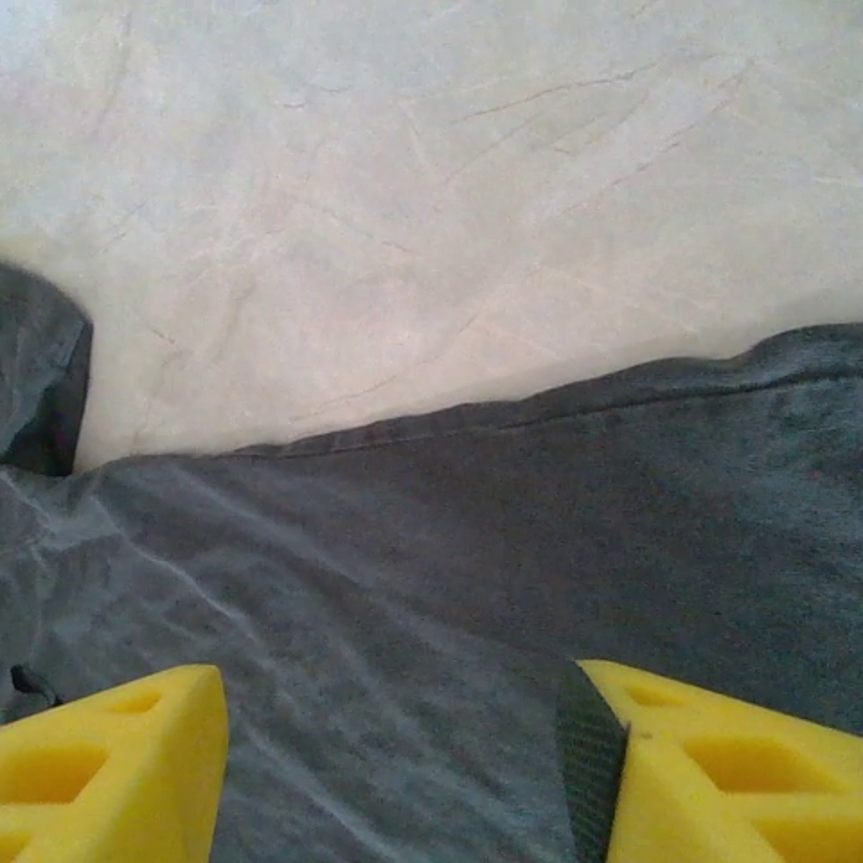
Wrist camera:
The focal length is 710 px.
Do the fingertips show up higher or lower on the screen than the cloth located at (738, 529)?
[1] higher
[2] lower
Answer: [2] lower
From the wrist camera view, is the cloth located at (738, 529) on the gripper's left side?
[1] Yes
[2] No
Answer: [2] No
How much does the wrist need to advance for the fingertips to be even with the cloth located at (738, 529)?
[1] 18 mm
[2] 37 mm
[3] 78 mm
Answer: [3] 78 mm
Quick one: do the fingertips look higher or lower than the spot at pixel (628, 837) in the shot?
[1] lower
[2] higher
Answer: [2] higher
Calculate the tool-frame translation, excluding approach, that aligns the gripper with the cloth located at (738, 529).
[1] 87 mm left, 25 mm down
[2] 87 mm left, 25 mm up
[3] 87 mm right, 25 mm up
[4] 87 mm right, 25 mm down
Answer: [4] 87 mm right, 25 mm down
